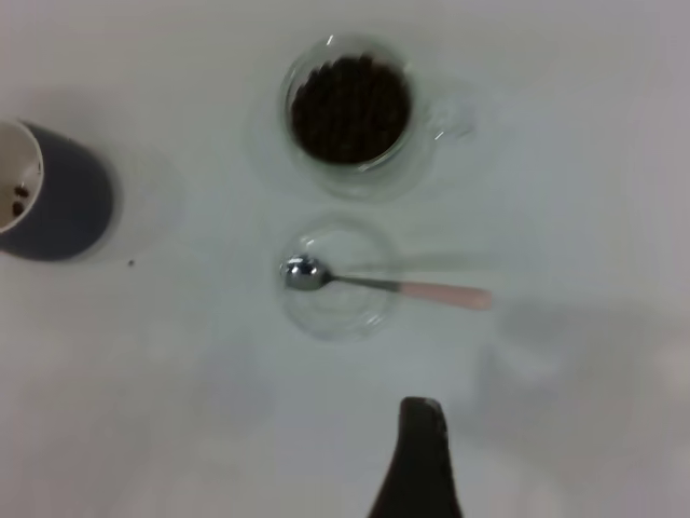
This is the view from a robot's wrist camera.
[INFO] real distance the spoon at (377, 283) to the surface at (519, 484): 161 mm.
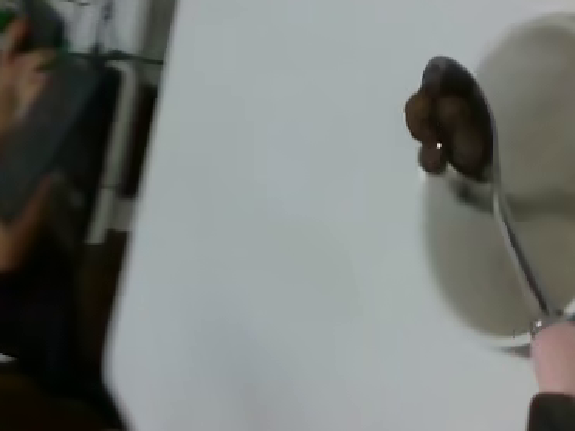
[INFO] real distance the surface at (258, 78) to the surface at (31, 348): 1184 mm.
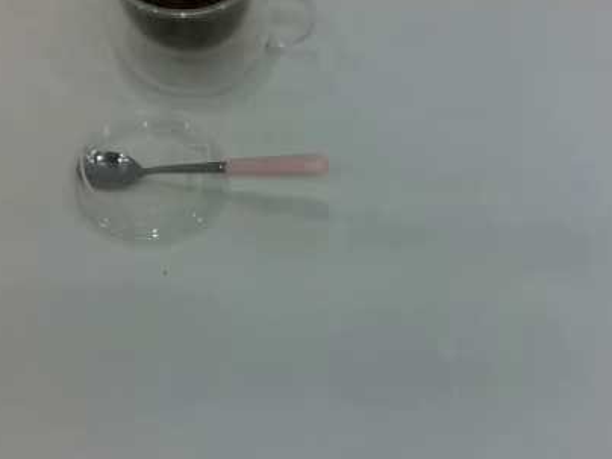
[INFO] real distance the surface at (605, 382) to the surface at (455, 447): 93 mm.
